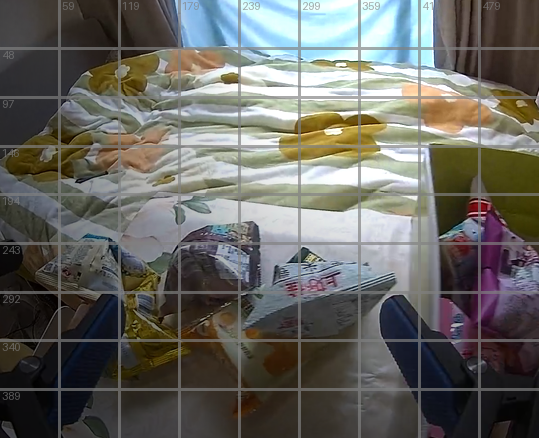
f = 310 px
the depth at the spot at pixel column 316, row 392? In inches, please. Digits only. 10.5
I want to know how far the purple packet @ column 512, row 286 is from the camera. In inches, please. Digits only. 7.3
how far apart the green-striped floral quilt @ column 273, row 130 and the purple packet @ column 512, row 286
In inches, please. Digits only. 29.9
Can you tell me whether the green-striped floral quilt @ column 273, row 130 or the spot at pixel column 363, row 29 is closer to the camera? green-striped floral quilt @ column 273, row 130
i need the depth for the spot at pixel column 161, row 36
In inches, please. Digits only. 49.0
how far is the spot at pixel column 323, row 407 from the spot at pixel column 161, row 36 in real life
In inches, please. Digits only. 61.2
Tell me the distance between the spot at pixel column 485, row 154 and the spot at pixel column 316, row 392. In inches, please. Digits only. 11.8
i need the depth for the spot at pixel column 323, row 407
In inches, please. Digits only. 10.0
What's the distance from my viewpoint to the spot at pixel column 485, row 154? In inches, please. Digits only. 10.6
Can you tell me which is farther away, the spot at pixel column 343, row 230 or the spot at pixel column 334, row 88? spot at pixel column 334, row 88
